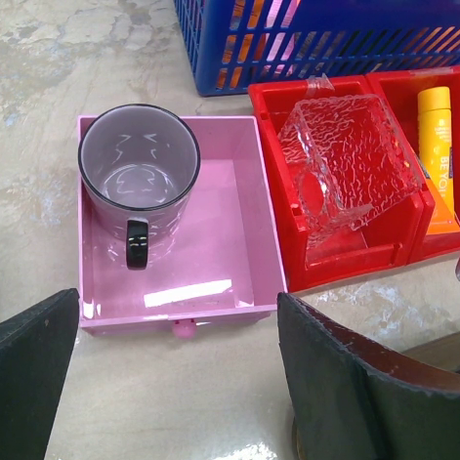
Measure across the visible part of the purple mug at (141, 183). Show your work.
True size ≈ 8.4 cm
Endpoints: (92, 202), (200, 161)
Apparent size = sqrt((200 - 92)^2 + (202 - 161)^2) = 116 px
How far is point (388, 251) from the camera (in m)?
0.340
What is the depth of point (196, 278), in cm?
34.4
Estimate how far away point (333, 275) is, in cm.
33.2
